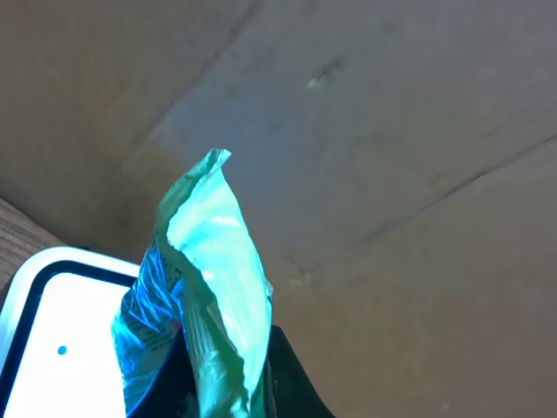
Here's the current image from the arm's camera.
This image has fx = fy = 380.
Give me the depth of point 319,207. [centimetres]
23.0 centimetres.

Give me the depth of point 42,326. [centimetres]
16.0 centimetres.

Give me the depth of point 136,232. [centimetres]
26.3 centimetres.

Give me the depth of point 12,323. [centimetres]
15.3 centimetres.

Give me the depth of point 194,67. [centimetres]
19.1 centimetres.

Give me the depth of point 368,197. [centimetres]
22.2 centimetres.

